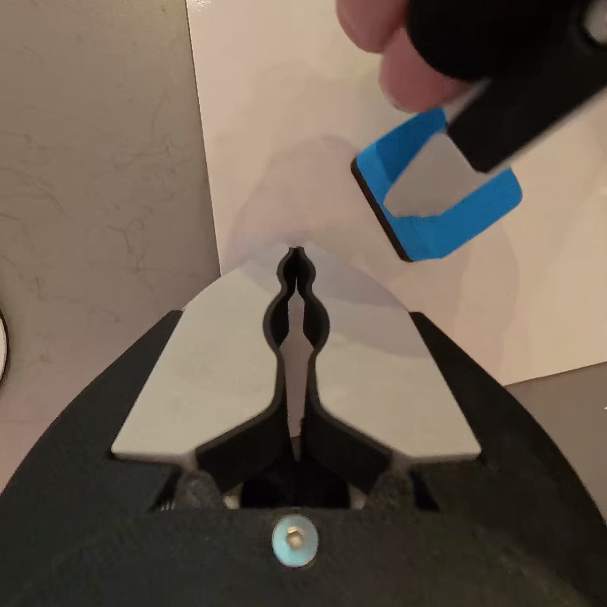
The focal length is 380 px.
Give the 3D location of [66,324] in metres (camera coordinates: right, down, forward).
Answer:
(-0.080, 0.006, 0.126)

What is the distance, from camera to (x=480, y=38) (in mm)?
67

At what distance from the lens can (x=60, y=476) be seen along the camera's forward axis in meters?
0.061

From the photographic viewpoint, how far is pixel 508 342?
0.586 ft

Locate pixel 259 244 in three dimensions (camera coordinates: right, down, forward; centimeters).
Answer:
(-1.7, -2.4, 14.3)

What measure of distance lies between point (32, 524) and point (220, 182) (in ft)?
0.372

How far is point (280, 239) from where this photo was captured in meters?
0.146

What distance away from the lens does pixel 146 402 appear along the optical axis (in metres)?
0.072

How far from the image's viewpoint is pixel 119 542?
5.0 cm

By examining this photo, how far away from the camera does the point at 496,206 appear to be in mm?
144

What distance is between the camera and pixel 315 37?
14.5 centimetres

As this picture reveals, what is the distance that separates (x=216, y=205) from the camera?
138mm

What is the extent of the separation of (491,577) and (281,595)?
0.084ft

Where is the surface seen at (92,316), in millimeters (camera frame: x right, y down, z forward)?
(-73, 3, 128)
